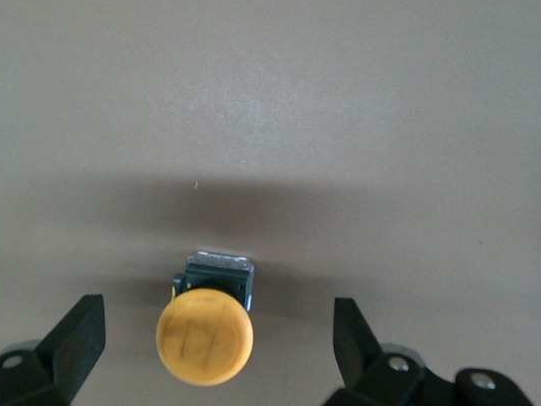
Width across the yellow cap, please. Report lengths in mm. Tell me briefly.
Approximately 37 mm.

